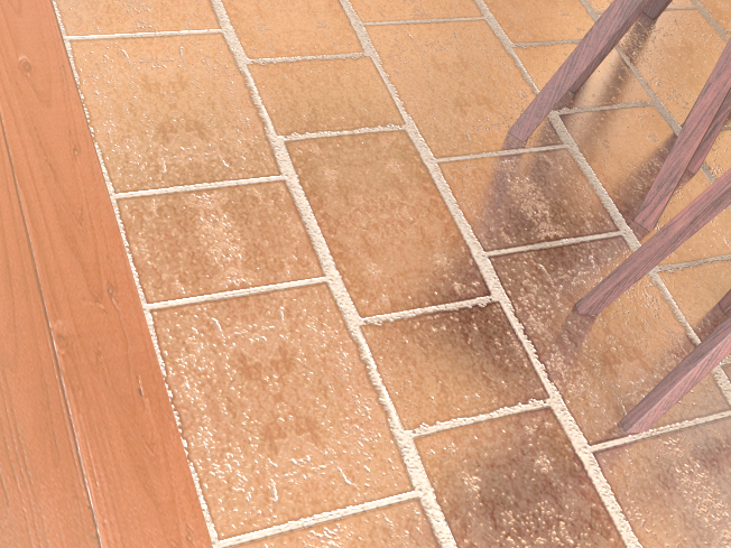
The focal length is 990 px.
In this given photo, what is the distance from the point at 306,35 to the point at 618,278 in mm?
1071

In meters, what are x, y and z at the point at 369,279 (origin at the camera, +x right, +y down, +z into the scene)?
(0.01, 0.01, 2.23)

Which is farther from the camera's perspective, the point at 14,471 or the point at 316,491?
the point at 316,491

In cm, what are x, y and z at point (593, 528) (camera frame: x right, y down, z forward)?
(45, 50, 201)

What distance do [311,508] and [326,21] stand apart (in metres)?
1.43

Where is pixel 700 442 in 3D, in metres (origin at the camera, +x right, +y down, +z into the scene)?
(0.73, 0.37, 2.22)

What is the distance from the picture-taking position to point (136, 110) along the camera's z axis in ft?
7.69

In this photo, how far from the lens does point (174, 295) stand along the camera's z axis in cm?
206

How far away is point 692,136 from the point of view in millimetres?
2380

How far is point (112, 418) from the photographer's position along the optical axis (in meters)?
1.86

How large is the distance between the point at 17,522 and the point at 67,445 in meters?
0.17

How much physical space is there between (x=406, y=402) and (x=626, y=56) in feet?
4.92

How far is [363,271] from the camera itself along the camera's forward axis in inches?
88.2

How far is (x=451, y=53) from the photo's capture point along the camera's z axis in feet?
9.19

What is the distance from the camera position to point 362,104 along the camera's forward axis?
257cm

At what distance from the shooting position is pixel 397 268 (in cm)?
227

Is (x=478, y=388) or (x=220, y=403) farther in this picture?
(x=478, y=388)

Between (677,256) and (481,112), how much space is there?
2.06ft

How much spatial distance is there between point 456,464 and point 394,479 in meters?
0.14

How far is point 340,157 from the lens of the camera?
2435 mm

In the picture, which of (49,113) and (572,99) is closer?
(49,113)

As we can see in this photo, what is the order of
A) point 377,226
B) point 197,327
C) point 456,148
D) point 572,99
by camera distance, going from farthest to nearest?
point 572,99
point 456,148
point 377,226
point 197,327

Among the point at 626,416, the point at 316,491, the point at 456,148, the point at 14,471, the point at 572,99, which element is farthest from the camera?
the point at 572,99
